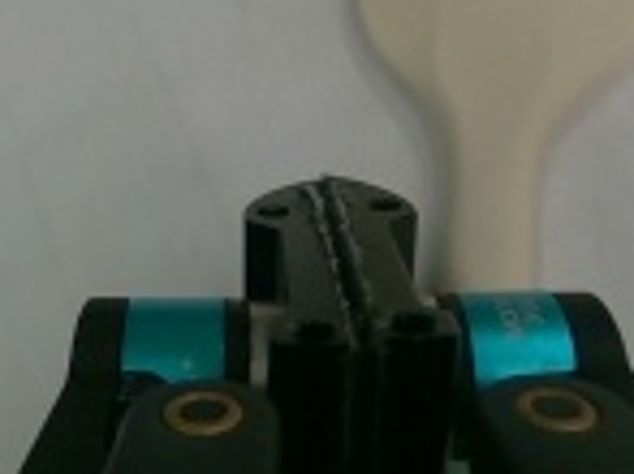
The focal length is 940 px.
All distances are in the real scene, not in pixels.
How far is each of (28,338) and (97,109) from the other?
0.036 metres

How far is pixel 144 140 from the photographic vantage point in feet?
0.437

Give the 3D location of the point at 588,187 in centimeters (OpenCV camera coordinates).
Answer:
(3.3, -0.6, 12.0)

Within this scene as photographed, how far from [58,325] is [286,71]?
48 mm

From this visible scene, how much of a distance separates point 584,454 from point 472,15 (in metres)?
0.080

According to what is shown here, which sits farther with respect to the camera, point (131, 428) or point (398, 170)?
point (398, 170)

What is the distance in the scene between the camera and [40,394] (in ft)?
0.393

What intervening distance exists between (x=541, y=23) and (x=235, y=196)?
4.8cm

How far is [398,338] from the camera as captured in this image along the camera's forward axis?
75mm

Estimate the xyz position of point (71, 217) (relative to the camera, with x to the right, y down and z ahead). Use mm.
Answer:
(-35, -3, 130)

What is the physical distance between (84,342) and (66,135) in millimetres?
59

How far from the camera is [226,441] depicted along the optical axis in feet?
0.217

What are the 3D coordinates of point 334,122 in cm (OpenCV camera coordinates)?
(0.2, -1.6, 13.0)

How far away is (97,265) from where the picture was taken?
12.6 cm

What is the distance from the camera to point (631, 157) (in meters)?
0.121

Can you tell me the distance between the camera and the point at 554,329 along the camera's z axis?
0.271 feet

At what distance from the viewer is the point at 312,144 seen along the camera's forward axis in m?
0.129

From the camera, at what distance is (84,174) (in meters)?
0.132

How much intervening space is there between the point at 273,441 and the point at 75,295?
0.066 m

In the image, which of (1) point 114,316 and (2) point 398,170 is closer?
(1) point 114,316
